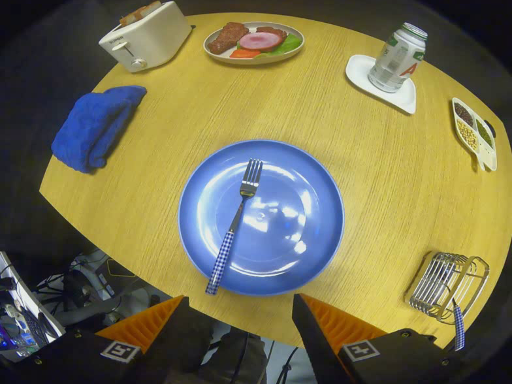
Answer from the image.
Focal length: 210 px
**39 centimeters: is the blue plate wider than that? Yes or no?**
no

